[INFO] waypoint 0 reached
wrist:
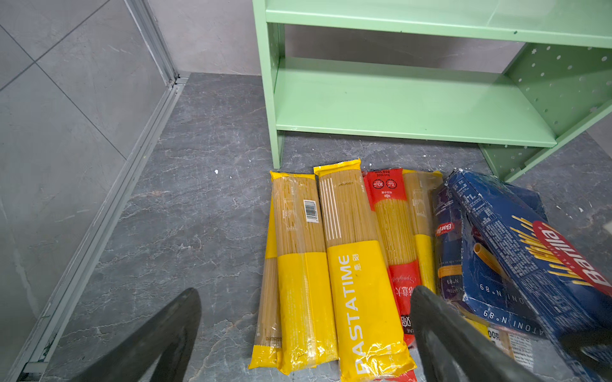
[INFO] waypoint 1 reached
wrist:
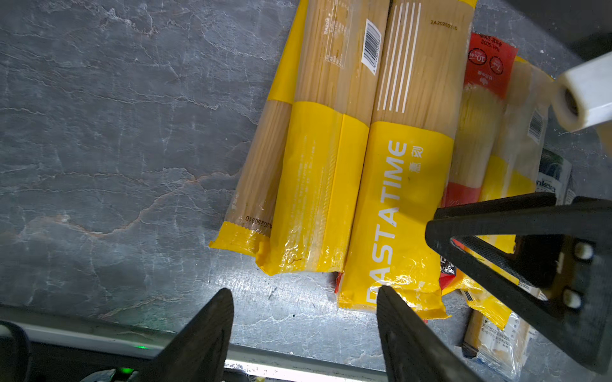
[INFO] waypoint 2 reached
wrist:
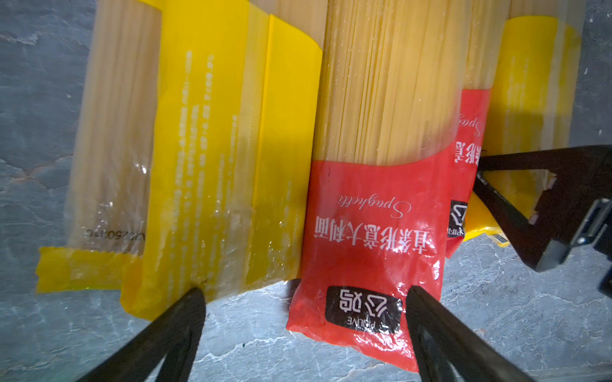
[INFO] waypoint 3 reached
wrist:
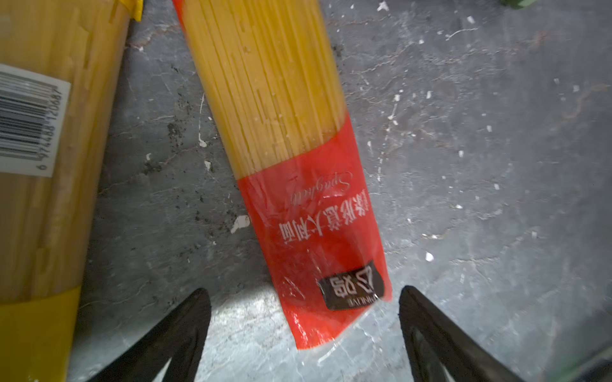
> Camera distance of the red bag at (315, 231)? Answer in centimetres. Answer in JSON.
{"value_cm": 11}
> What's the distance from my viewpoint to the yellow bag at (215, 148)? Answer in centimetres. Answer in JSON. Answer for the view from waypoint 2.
{"value_cm": 9}
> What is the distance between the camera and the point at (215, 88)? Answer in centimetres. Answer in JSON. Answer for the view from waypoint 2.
{"value_cm": 9}
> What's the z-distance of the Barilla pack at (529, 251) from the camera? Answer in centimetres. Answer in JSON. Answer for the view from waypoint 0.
{"value_cm": 25}
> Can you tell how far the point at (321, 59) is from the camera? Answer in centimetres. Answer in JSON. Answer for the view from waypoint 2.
{"value_cm": 12}
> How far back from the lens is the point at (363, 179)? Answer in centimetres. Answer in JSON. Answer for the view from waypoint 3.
{"value_cm": 12}
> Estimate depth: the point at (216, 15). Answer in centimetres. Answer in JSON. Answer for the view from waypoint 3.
{"value_cm": 10}
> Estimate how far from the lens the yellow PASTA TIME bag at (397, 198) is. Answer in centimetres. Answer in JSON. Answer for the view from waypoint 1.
{"value_cm": 18}
